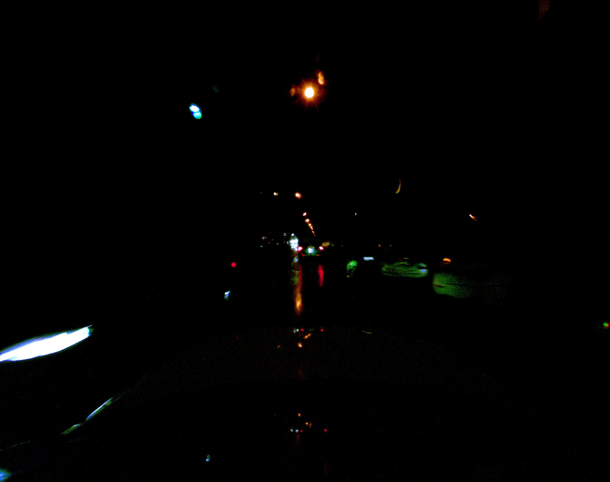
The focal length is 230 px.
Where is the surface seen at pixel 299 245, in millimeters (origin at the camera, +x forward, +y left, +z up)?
(17266, 730, -399)

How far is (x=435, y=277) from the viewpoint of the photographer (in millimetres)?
4673

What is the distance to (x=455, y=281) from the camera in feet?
14.2

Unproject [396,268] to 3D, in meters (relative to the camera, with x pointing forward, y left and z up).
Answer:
(6.99, -2.67, -0.86)

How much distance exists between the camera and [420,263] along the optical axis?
254 inches

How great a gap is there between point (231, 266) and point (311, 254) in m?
11.2

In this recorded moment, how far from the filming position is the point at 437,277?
4.63 metres

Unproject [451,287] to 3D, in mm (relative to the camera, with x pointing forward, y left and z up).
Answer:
(4356, -2709, -902)

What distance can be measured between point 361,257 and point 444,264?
543 cm

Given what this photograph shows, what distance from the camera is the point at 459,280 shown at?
4.29 metres

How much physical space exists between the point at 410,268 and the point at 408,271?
0.10 metres

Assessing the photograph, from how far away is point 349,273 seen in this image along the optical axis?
893 cm

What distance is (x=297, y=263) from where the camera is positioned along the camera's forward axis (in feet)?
49.1

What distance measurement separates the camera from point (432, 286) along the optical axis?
4643 mm

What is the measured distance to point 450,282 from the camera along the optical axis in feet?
14.4
